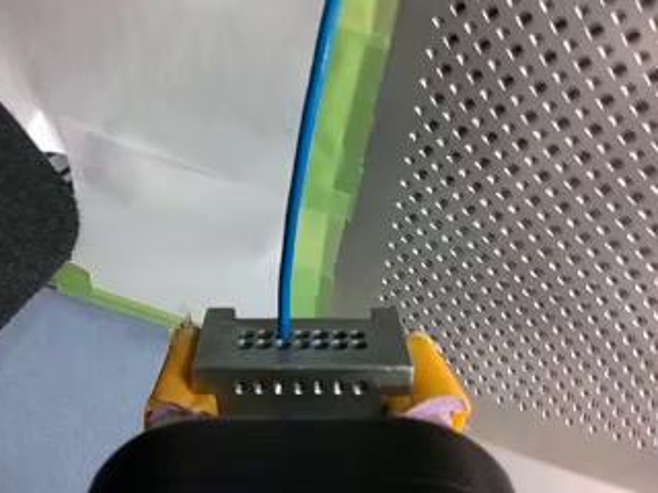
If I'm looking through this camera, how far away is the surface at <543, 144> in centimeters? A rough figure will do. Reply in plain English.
The z-distance from the camera to the surface at <543, 144> is 42 cm.
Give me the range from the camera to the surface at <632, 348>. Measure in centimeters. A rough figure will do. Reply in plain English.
The range from the camera to the surface at <632, 348> is 49 cm.
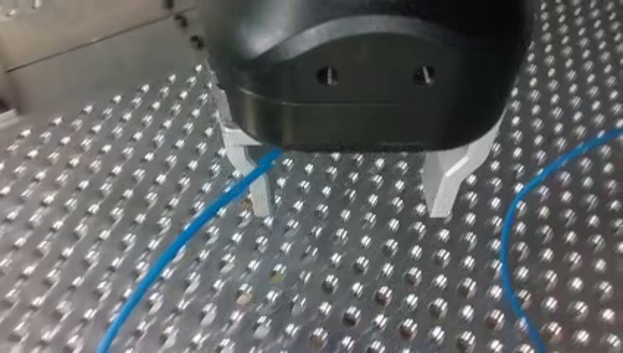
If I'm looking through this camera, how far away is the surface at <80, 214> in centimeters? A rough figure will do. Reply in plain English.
The z-distance from the camera to the surface at <80, 214> is 26 cm.
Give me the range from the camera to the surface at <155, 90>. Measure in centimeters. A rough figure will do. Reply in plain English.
The range from the camera to the surface at <155, 90> is 31 cm.
